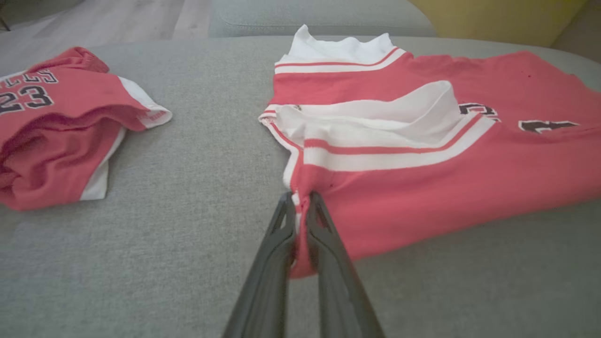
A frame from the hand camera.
Prompt: The spot at pixel [403, 291] or the spot at pixel [458, 66], farther from camera?
Response: spot at pixel [458, 66]

Prompt: depth of the spot at pixel [389, 28]
Use cm. Number only.
Response: 52.3

Prompt: So which is further, the spot at pixel [396, 119] or the spot at pixel [91, 143]?
Response: spot at pixel [396, 119]

